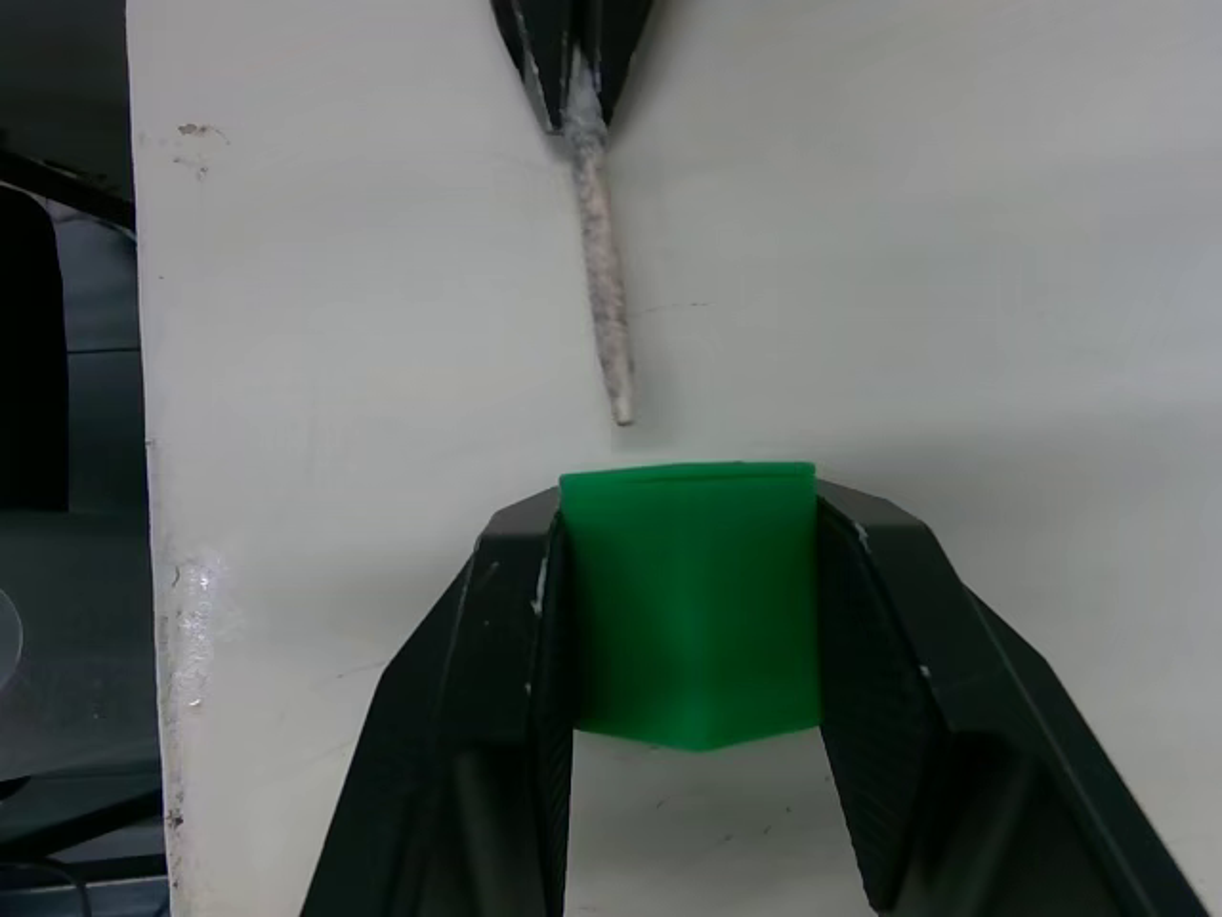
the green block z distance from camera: 76 mm
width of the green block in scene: 27 mm
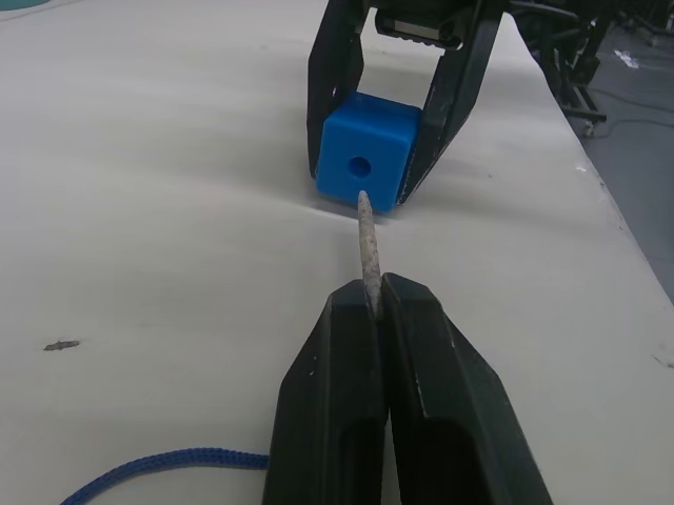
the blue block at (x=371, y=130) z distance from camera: 129 mm
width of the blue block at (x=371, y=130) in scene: 28 mm
